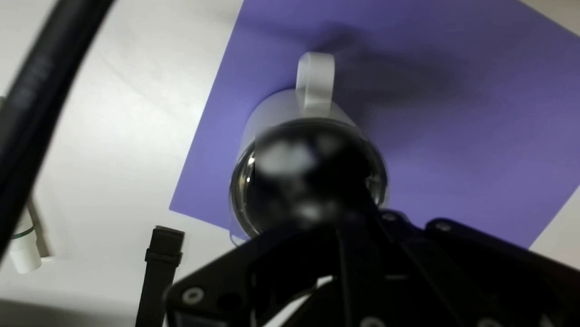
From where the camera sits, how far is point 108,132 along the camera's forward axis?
25.9 cm

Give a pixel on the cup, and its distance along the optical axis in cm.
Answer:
(274, 114), 19.3 cm

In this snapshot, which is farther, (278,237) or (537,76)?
(537,76)

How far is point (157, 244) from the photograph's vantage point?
0.974 feet

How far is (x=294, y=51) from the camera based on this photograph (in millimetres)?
243

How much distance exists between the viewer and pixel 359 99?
260 mm

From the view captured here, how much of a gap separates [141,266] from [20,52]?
7.70 inches

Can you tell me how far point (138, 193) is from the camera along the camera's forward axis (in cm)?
28.0

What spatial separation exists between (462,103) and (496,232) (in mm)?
137

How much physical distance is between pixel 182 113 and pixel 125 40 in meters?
0.062

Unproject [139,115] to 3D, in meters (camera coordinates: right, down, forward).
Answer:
(-0.117, -0.038, 0.255)

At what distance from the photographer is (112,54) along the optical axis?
237 mm

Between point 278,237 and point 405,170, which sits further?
point 405,170

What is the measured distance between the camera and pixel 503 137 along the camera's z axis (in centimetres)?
27.9

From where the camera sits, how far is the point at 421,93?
261mm

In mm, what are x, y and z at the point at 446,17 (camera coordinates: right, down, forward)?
(112, -106, 241)

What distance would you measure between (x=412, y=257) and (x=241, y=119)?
0.626 feet

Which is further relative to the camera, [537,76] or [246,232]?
[537,76]

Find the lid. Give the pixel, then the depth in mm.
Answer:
(240, 181), 178 mm
